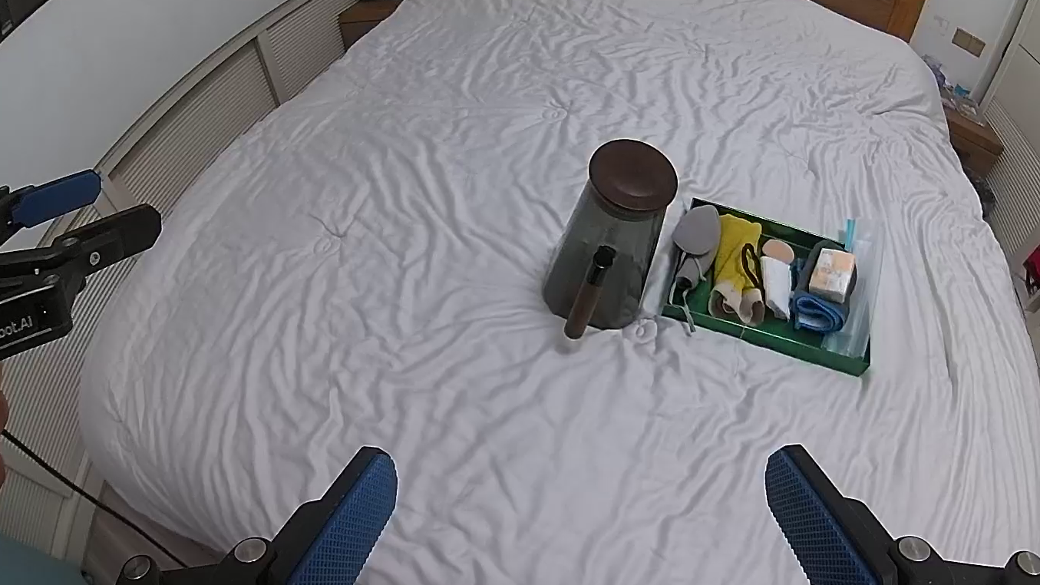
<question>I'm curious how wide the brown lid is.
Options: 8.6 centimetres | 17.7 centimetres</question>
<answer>8.6 centimetres</answer>
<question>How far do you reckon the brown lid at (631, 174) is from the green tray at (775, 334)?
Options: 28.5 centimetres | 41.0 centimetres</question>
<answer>28.5 centimetres</answer>
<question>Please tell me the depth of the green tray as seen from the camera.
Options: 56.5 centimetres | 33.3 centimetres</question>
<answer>56.5 centimetres</answer>
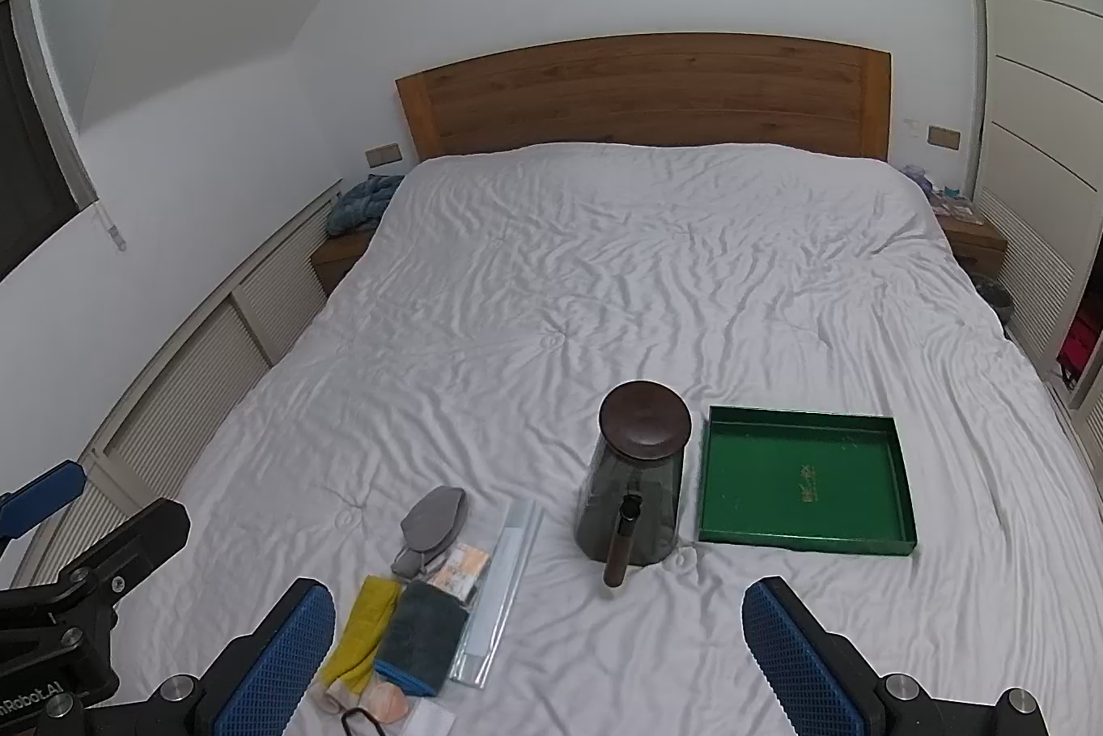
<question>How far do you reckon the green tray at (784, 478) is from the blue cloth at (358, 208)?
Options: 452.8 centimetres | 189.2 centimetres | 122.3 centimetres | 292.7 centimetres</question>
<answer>189.2 centimetres</answer>
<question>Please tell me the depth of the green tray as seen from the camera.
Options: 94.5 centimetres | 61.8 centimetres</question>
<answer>61.8 centimetres</answer>
